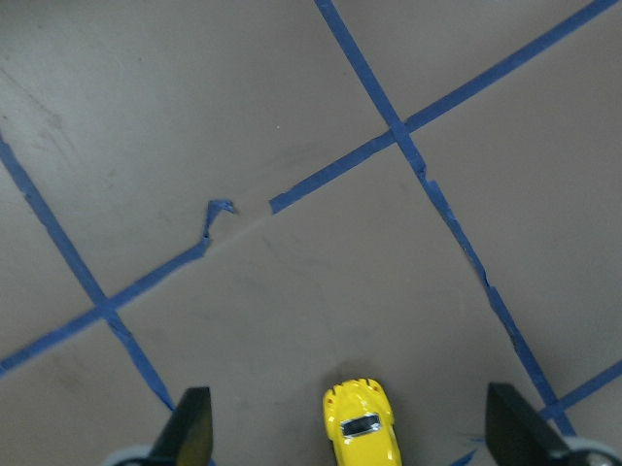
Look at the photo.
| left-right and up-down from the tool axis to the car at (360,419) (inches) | 0.7 right / 3.1 down |
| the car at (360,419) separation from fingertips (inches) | 6.1 |
